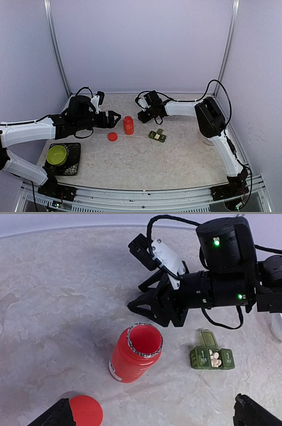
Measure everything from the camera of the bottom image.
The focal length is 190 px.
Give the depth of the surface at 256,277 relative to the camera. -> 21.1 cm.
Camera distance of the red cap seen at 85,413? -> 22.2 cm.
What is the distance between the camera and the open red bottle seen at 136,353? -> 19.8 cm.
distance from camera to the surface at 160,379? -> 30.0 cm.
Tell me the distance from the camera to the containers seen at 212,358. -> 32.9 cm.
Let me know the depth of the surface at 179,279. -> 27.4 cm.
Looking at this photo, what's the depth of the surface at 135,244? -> 26.4 cm.
